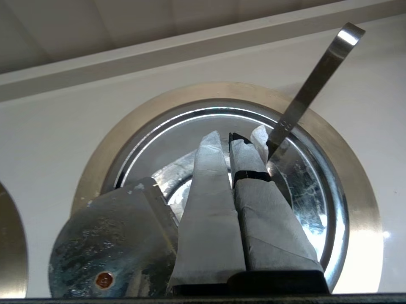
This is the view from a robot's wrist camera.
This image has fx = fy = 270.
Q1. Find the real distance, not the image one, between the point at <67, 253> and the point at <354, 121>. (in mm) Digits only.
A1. 320

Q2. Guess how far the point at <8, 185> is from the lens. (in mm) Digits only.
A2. 288

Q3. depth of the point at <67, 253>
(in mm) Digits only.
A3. 237

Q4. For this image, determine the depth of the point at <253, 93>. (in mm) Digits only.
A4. 314

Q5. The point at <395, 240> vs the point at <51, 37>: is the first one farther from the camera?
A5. No

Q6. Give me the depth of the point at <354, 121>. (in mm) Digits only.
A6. 303

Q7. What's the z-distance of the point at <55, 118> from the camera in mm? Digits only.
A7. 315

